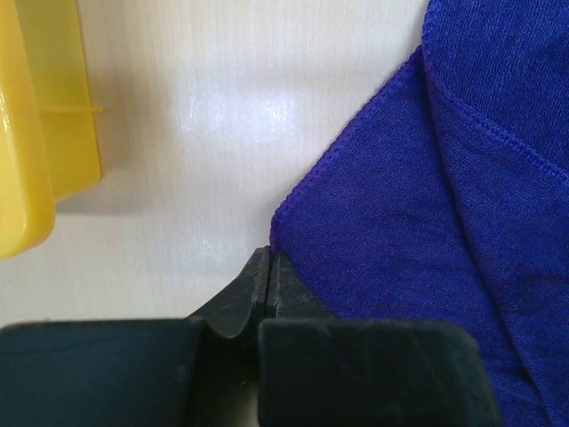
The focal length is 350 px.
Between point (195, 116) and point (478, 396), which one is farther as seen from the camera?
point (195, 116)

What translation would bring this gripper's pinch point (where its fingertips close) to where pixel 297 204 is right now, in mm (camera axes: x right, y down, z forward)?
(11, -23, 14)

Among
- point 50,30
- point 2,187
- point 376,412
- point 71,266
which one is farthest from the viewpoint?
point 71,266

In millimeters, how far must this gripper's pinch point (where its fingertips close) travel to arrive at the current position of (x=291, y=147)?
51

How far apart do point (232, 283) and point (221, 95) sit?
93 millimetres

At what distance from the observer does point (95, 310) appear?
19.9 cm

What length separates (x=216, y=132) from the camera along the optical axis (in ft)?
0.533

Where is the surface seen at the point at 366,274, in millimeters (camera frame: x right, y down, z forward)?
(39, 27, 168)

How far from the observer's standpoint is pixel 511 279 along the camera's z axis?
0.513 ft

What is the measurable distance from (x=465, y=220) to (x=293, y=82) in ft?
0.320

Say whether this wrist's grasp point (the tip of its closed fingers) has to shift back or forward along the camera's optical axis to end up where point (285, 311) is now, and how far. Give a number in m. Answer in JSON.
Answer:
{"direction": "back", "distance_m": 0.069}

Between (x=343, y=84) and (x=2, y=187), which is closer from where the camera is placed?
(x=2, y=187)

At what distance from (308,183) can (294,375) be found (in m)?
0.134

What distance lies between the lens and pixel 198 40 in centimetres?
15.2

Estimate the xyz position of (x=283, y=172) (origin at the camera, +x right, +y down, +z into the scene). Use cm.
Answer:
(-0.2, -2.2, 16.4)

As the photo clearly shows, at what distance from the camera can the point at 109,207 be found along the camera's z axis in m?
0.180

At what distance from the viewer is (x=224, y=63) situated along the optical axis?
15.3 centimetres

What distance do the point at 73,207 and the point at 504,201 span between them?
209mm

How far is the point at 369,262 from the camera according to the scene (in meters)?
0.167

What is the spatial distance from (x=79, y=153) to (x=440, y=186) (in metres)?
0.161

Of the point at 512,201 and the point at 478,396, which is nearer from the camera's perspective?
the point at 478,396

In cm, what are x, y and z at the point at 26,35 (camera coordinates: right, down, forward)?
(-9.3, -6.5, 12.2)

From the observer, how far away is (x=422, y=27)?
137mm

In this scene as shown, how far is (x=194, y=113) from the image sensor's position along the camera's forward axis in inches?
6.34

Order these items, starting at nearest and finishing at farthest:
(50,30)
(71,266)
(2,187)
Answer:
1. (2,187)
2. (50,30)
3. (71,266)

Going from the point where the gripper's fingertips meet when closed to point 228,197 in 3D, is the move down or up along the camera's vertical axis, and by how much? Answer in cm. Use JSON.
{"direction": "up", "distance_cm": 2.7}

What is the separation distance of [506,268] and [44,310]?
0.821ft
